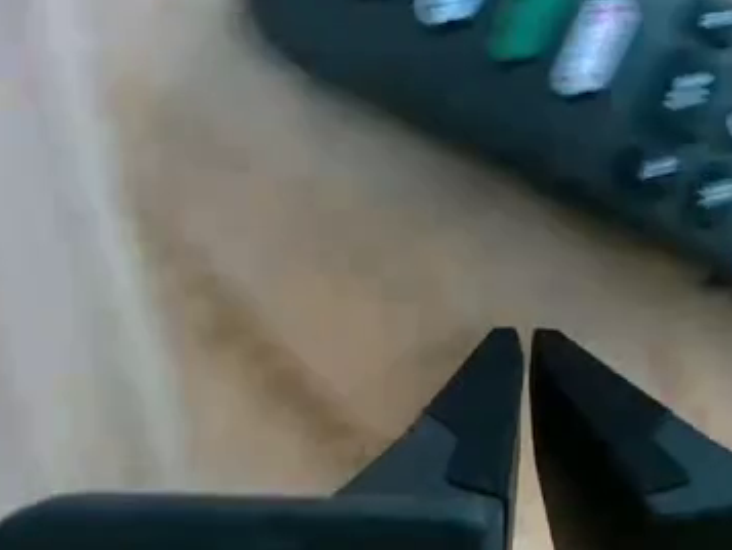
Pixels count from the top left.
**Which one is farther, camera-wise: the spot at (146,263) or the black remote at (685,148)?**
spot at (146,263)

**How far away from the viewer does the spot at (675,245) sit in cm? Number only.**
9.8

**Camera-to-spot at (298,405) range in cm? Number only.**
11.5

**Between the spot at (708,255) and the black remote at (685,148), what's the distance in cm? Number only.**
1.7

**At what distance from the camera does the spot at (673,226) appear in cm? Number only.**
9.7

